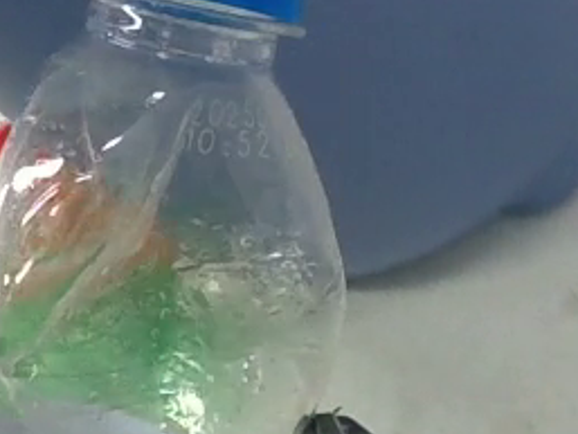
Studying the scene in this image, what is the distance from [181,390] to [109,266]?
0.018 meters

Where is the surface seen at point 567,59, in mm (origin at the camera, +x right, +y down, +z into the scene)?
(83, -47, 320)

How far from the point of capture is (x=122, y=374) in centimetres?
11.9

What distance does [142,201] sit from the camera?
0.393 feet

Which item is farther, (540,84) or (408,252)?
(408,252)

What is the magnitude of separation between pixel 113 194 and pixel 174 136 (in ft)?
0.035

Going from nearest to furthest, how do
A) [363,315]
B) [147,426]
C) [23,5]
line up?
[147,426] < [23,5] < [363,315]

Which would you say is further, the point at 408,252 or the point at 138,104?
the point at 408,252

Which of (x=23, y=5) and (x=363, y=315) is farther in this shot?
(x=363, y=315)

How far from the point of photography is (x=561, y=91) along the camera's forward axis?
325 mm

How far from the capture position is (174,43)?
0.409ft

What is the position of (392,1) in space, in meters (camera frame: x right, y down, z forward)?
(0.025, -0.055, 0.264)

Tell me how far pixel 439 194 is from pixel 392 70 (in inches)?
2.37

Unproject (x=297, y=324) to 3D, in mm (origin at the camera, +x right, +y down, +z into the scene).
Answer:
(1, 14, 131)

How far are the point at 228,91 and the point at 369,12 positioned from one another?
0.143m

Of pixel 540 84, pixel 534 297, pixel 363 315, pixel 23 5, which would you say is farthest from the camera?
pixel 363 315

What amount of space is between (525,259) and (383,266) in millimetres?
49

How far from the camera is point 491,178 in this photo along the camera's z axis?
12.95 inches

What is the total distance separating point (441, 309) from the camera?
1.196 ft

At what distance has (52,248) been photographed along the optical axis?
0.118 m

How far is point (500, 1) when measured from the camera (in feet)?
0.940

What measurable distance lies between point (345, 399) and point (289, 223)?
9.70 inches

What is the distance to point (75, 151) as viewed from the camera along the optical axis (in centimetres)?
12.1
